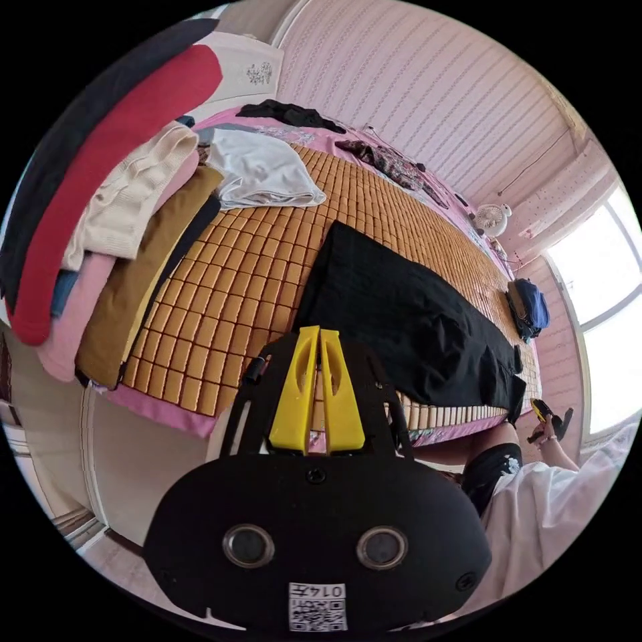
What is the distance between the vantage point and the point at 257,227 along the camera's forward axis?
0.920ft

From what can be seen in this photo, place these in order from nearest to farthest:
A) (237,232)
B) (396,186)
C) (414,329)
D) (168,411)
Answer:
1. (168,411)
2. (237,232)
3. (414,329)
4. (396,186)

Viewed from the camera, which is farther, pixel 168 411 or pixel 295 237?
pixel 295 237

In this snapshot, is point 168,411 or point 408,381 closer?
point 168,411

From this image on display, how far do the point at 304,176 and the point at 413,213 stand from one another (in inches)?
16.27

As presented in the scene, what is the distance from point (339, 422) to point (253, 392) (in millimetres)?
39

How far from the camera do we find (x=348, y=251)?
0.317 meters

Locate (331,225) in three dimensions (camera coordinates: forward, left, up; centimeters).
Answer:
(33.9, -1.4, 19.8)

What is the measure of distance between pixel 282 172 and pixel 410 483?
0.440m

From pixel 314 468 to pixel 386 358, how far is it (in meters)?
0.237

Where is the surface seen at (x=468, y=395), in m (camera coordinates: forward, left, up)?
(0.315, -0.308, -0.147)

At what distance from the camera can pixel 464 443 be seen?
1.407ft

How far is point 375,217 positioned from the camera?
0.408 metres

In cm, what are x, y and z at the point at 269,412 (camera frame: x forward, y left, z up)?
(6.9, 2.2, -3.4)

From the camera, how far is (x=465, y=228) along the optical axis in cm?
75.6

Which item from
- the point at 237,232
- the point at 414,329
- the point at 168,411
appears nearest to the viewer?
the point at 168,411

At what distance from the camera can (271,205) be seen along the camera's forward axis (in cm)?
29.6

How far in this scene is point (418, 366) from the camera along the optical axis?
0.283 metres

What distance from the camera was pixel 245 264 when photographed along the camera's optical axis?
0.249m

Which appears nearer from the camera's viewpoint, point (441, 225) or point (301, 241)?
point (301, 241)

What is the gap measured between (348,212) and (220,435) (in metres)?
0.448

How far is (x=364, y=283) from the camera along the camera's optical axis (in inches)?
11.82

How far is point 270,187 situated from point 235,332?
0.254m
